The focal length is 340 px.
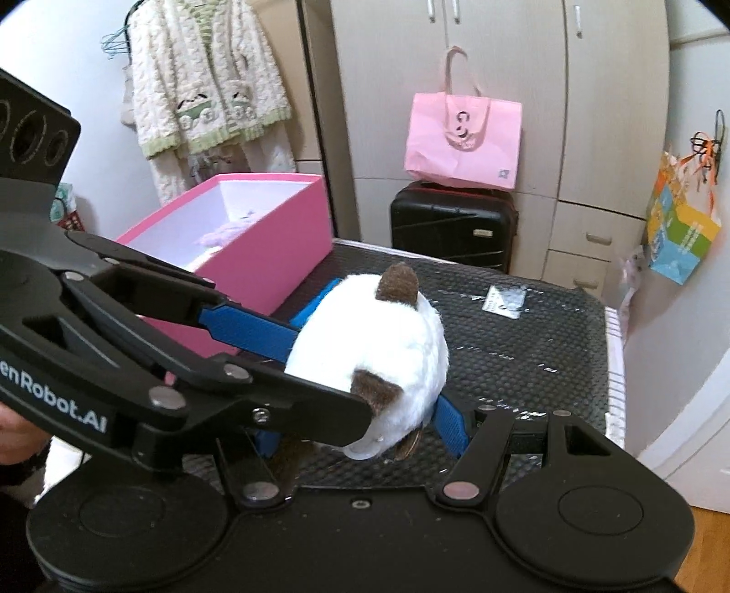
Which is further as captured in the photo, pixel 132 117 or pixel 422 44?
pixel 132 117

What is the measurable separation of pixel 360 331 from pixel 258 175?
1.345 ft

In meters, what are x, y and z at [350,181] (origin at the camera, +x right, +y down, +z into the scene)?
(-0.039, -0.536, 1.272)

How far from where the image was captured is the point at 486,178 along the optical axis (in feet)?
2.652

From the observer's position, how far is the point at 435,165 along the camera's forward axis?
85.4 centimetres

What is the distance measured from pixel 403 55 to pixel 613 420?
1.033 m

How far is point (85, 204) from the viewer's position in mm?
1061

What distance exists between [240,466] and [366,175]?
1.168 meters

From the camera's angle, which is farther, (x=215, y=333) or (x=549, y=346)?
(x=549, y=346)

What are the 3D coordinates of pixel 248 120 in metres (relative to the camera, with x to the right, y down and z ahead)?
(-0.387, -0.682, 0.992)

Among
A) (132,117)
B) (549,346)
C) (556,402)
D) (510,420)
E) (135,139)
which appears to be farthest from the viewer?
(135,139)

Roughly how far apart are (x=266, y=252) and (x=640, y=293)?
111.3 centimetres

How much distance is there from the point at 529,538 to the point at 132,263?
0.172m

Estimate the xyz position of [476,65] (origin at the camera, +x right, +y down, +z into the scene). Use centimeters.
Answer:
(33.1, -71.2, 72.8)

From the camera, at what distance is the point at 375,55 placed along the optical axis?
31.87 inches

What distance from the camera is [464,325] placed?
33.3 centimetres

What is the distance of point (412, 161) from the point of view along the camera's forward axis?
876 millimetres

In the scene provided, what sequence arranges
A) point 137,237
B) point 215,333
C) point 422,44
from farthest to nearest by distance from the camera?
point 422,44 → point 137,237 → point 215,333

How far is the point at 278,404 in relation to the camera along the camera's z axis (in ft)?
0.285

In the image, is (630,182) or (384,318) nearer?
(384,318)

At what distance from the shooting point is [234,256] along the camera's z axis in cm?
29.8

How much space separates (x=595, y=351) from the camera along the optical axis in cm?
28.5

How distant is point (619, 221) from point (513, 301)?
887mm
